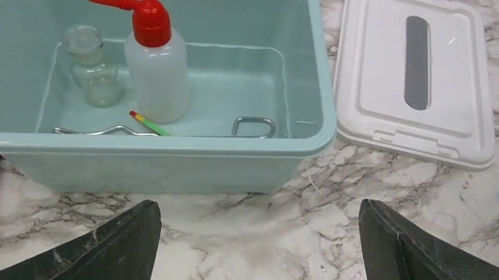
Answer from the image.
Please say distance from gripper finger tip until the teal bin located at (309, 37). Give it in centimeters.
About 27.7 centimeters.

